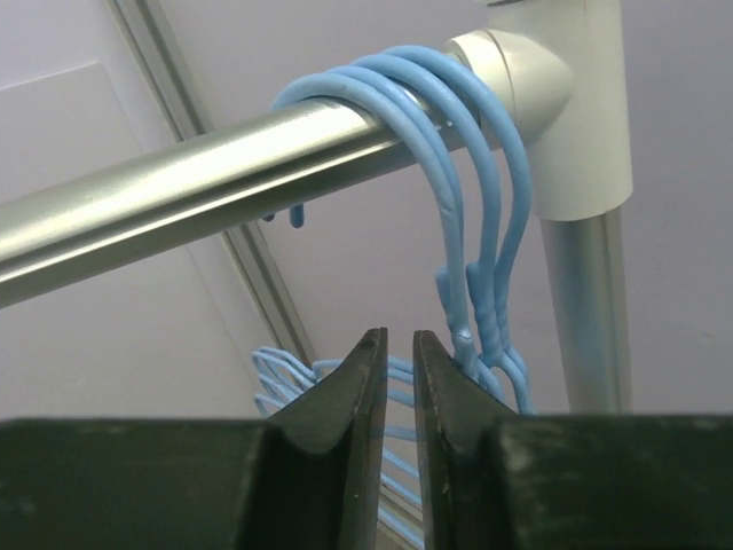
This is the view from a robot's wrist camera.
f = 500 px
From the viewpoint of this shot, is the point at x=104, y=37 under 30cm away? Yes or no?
No.
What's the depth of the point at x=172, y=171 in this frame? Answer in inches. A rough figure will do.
4in.
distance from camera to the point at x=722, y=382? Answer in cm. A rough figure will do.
23cm.
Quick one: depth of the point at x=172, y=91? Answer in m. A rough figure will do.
0.47m.
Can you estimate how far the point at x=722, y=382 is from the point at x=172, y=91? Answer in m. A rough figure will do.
0.49m.
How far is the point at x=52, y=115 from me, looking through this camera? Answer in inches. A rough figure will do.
17in.
